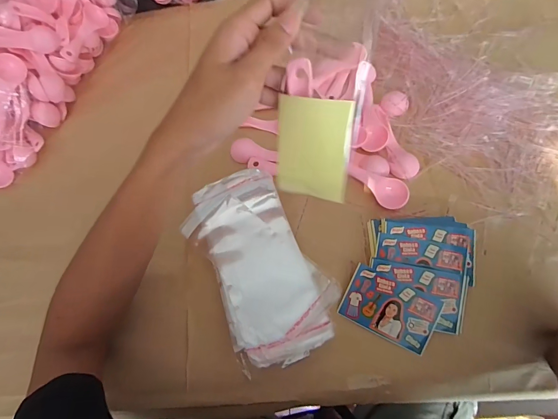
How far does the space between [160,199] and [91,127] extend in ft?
0.957

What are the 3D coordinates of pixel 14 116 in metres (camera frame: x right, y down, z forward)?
(-0.363, -0.126, 0.413)

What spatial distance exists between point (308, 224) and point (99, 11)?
46.1cm

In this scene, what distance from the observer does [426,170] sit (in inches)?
15.73

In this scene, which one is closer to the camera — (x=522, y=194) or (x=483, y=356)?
(x=483, y=356)

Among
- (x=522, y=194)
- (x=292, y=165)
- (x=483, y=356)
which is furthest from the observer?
(x=522, y=194)

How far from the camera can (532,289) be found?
1.153ft

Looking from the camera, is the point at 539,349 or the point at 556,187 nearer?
the point at 539,349

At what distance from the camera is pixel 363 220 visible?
1.282 ft

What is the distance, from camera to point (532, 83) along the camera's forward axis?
41.2cm

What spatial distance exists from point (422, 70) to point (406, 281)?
281 mm

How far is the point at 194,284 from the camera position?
0.372 m

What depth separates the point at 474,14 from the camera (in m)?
0.502

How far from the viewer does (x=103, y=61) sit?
19.46 inches

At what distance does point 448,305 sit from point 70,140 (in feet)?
1.743

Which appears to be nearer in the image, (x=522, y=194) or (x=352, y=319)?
(x=352, y=319)

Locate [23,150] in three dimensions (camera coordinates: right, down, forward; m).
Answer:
(-0.357, -0.082, 0.421)

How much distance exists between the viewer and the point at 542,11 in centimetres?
49.0

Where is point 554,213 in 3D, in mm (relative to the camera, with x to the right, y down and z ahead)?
(306, 4, 376)

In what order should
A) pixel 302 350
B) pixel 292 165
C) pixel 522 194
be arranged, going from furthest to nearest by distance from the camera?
pixel 522 194 → pixel 302 350 → pixel 292 165

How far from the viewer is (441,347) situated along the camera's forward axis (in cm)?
34.4

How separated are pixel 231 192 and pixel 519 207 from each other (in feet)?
1.080

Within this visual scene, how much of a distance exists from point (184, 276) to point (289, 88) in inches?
9.67
